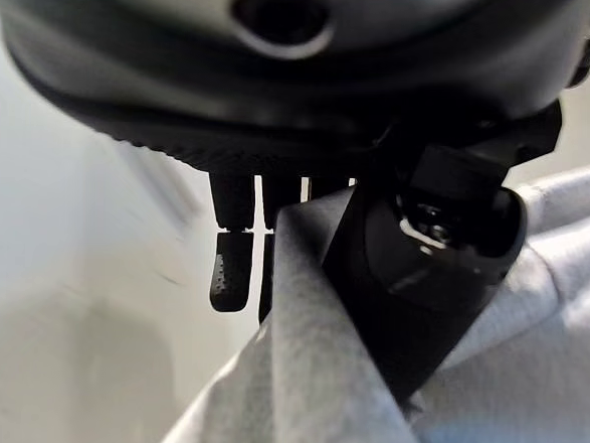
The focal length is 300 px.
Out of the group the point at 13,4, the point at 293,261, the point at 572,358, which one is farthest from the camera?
the point at 572,358

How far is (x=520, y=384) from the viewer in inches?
4.54

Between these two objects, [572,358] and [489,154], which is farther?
[572,358]

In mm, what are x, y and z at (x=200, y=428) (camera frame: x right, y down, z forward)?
(-22, 48, 72)

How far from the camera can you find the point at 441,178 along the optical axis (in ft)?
0.237

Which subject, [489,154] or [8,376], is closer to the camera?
[489,154]

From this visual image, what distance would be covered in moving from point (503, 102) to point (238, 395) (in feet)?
0.306

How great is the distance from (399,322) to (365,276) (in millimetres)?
16

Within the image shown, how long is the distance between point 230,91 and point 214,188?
0.225 feet

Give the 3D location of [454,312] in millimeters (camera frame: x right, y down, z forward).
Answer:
(40, 23, 72)

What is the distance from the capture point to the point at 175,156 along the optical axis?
2.78 inches

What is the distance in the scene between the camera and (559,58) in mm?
59

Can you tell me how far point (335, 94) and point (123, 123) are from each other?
0.043m

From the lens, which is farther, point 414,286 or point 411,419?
point 411,419

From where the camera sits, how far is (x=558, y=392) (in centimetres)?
11.5

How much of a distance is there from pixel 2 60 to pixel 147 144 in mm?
193

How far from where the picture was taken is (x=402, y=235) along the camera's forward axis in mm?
65

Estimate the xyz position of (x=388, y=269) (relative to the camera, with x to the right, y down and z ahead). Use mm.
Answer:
(22, 11, 69)

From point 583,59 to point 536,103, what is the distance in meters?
0.107

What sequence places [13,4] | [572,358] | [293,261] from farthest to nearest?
1. [572,358]
2. [293,261]
3. [13,4]

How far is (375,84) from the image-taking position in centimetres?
6.5

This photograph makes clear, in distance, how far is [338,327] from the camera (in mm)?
70

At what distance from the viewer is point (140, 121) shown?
2.57 inches
